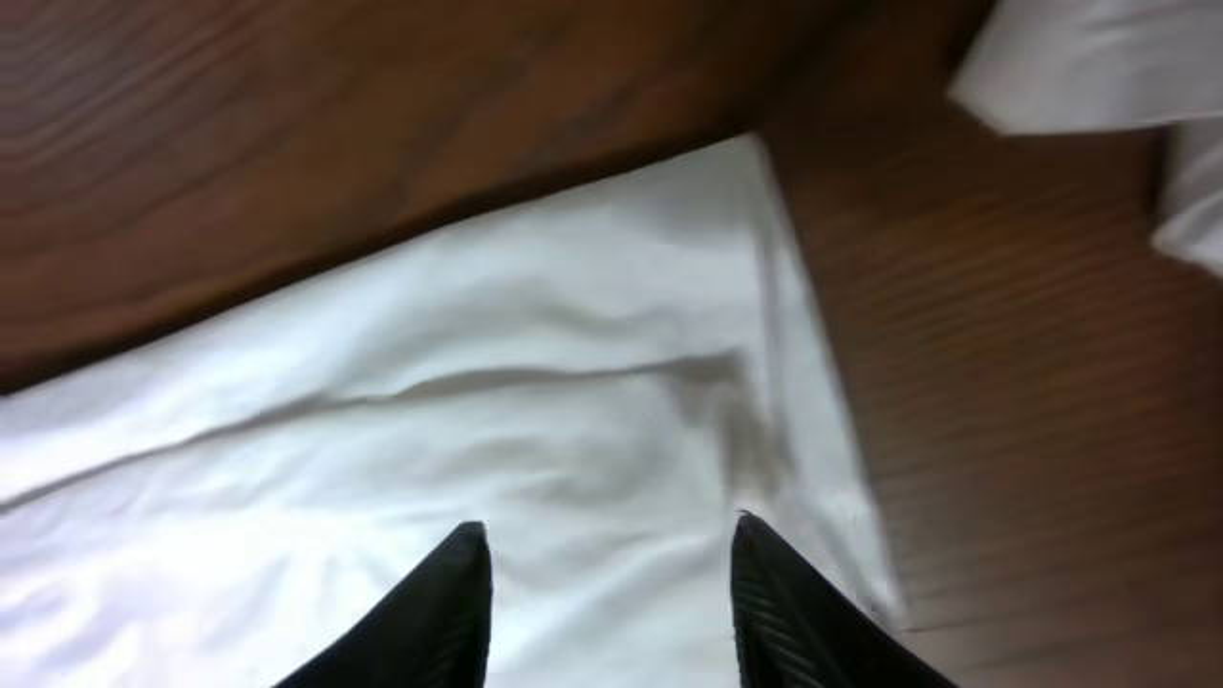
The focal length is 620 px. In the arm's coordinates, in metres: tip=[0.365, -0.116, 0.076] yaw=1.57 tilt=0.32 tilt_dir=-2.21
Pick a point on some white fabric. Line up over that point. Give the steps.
White fabric: at (549, 375)
Going straight down, the gripper lands at: (685, 398)
Gap right in the picture ≈ -0.040 m
Gap up in the picture ≈ 0.003 m
Picture right, in the arm's axes = (cos(yaw), sin(yaw)) = (cos(1.57), sin(1.57)) = (0.001, 1.000)
Picture up, in the arm's axes = (-sin(yaw), cos(yaw)) = (-1.000, 0.001)
Move = gap right × picture right + gap up × picture up = -0.040 × (0.001, 1.000) + 0.003 × (-1.000, 0.001) = (-0.003, -0.040) m
Goal = tip + move = (0.365, -0.116) + (-0.003, -0.040) = (0.362, -0.156) m
Distance to move = √((-0.003)² + (-0.040)²) = 0.040 m
Lined up before moving (within 0.02 m)? 0.040 ≥ 0.02, so no
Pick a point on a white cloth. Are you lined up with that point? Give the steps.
White cloth: at (1084, 65)
Going straight down, the gripper lands at: (685, 398)
Gap right in the picture ≈ 0.081 m
Gap up in the picture ≈ 0.081 m
Picture right, in the arm's axes = (cos(yaw), sin(yaw)) = (cos(1.57), sin(1.57)) = (0.001, 1.000)
Picture up, in the arm's axes = (-sin(yaw), cos(yaw)) = (-1.000, 0.001)
Move = gap right × picture right + gap up × picture up = 0.081 × (0.001, 1.000) + 0.081 × (-1.000, 0.001) = (-0.081, 0.081) m
Goal = tip + move = (0.365, -0.116) + (-0.081, 0.081) = (0.284, -0.035) m
Distance to move = √((-0.081)² + 0.081²) = 0.115 m
Lined up (within 0.02 m)? 0.115 ≥ 0.02, so no
